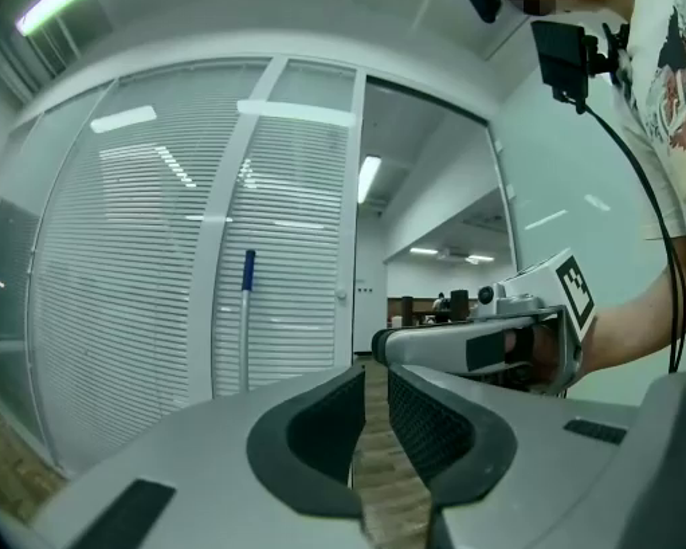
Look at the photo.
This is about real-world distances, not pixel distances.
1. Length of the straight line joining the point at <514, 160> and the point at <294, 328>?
55.5 inches
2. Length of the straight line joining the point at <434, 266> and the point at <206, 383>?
193.0 inches
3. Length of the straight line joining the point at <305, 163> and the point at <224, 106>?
20.7 inches
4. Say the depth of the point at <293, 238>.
27.1 inches
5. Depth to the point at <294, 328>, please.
25.6 inches
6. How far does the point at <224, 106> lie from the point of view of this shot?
28.1 inches
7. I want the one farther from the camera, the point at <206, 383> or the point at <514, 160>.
the point at <514, 160>
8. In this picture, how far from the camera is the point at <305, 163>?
28.9 inches
